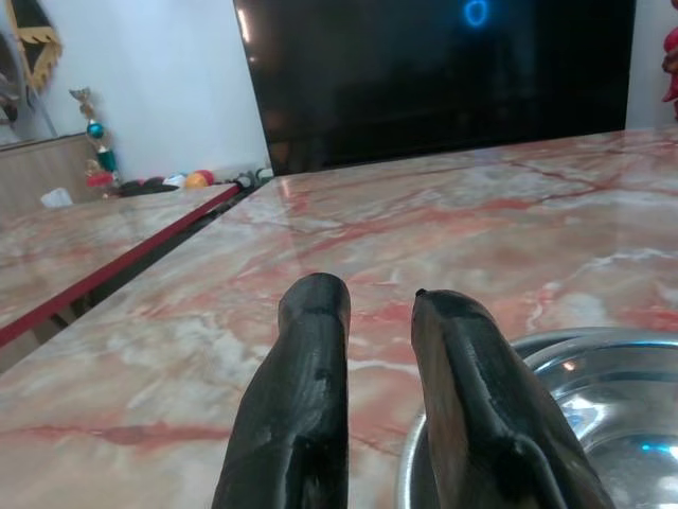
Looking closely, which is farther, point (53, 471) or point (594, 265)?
point (594, 265)

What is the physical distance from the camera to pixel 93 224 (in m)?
0.887

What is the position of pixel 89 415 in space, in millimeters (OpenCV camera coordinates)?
(-179, 114, 300)

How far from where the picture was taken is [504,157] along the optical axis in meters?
0.744

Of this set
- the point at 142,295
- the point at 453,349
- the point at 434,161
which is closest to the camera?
the point at 453,349

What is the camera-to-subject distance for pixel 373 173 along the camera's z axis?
823 mm

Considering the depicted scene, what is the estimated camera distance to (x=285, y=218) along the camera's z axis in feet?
2.128

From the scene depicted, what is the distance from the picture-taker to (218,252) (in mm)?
568

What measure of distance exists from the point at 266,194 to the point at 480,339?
31.24 inches

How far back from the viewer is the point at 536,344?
8.75 inches

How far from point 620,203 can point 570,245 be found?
12.6 cm

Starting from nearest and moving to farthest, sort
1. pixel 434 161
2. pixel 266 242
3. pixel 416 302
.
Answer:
pixel 416 302, pixel 266 242, pixel 434 161

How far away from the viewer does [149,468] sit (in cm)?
24.5

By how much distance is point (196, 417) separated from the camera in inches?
10.89

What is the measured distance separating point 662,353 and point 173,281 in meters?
0.465

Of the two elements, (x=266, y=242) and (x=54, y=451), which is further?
(x=266, y=242)

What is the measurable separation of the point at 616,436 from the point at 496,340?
0.557 feet

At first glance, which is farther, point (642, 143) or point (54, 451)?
point (642, 143)

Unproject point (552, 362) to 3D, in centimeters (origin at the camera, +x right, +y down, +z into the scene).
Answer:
(9.6, 4.9, 19.4)

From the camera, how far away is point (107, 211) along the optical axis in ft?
3.236

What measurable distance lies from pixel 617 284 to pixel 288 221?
435mm

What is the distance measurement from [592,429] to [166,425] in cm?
24.5

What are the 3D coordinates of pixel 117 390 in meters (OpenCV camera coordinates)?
(-0.170, 0.103, 0.320)
